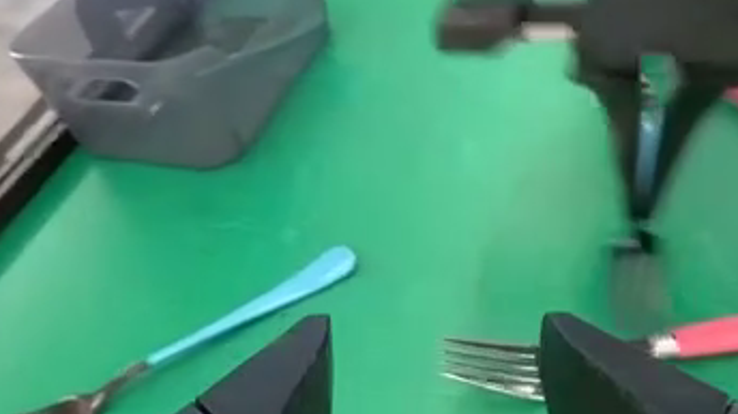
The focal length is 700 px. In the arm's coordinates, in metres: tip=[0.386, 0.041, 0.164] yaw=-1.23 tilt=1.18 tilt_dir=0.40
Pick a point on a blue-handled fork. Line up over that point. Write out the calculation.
Blue-handled fork: pixel (142, 370)
Spot straight below the gripper: below the picture
Error right in the picture ≈ -0.145 m
Error up in the picture ≈ 0.125 m
Picture right, in the arm's axes = (cos(yaw), sin(yaw)) = (cos(-1.23), sin(-1.23)) = (0.334, -0.942)
Picture up, in the arm's axes = (-sin(yaw), cos(yaw)) = (0.942, 0.334)
Move = error right × picture right + error up × picture up = -0.145 × (0.334, -0.942) + 0.125 × (0.942, 0.334) = (0.069, 0.178) m
Goal = tip + move = (0.386, 0.041) + (0.069, 0.178) = (0.455, 0.219) m
Distance to move = √(0.069² + 0.178²) = 0.191 m
Lined up to begin with (within 0.02 m)? 0.191 ≥ 0.02, so no
